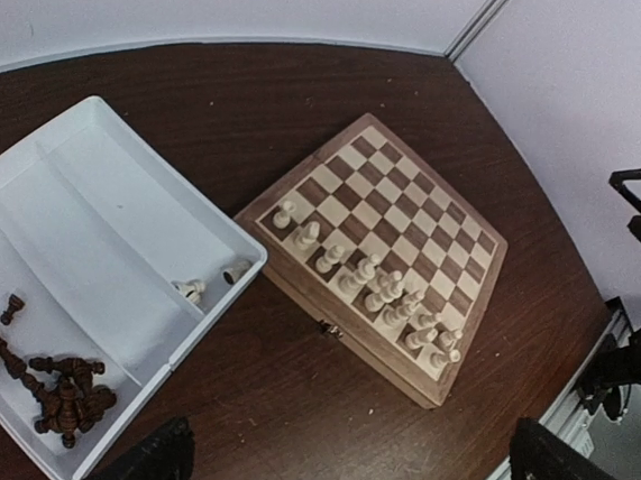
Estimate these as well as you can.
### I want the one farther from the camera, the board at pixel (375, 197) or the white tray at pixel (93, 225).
the board

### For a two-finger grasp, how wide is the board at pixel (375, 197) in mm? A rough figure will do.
286 millimetres

